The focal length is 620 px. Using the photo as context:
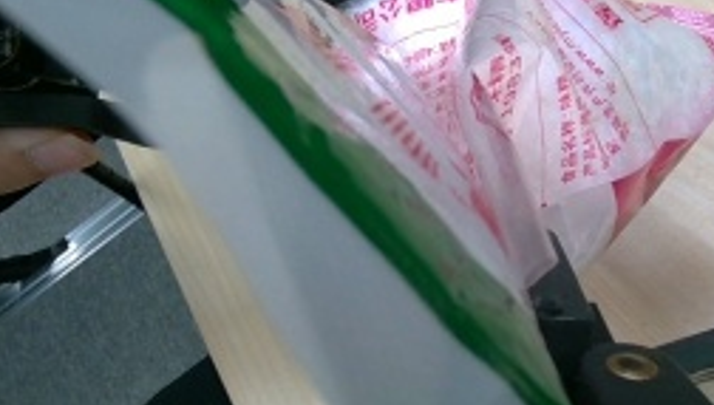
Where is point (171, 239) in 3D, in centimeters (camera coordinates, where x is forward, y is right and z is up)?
(34.7, -9.8, -2.0)

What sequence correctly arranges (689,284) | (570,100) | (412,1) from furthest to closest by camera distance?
(689,284), (412,1), (570,100)

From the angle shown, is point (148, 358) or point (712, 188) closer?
point (712, 188)

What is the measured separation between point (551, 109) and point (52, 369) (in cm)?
129.5

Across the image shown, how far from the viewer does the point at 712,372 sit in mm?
126

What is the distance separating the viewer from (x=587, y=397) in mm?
67

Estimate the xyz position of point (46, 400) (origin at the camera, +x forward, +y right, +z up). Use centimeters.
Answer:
(118.2, -55.6, -36.2)

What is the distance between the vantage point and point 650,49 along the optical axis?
0.123m

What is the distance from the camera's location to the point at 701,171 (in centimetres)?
23.2

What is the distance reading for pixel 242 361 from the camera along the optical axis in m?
0.286

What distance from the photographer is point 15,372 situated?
1.253 meters

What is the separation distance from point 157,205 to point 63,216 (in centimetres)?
119.1

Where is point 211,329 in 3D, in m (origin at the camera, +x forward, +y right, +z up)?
(0.302, -0.068, -0.061)

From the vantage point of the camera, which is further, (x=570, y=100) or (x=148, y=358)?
(x=148, y=358)

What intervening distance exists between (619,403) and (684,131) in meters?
0.086

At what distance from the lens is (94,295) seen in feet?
4.165

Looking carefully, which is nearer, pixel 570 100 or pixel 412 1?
pixel 570 100

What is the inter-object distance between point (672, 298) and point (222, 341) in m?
0.199

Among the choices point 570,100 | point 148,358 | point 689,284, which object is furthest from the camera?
point 148,358

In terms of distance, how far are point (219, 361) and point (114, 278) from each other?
1062 mm

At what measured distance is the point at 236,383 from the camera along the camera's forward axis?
11.04 inches

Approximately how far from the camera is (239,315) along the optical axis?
30.0 cm

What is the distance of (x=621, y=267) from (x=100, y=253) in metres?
1.262
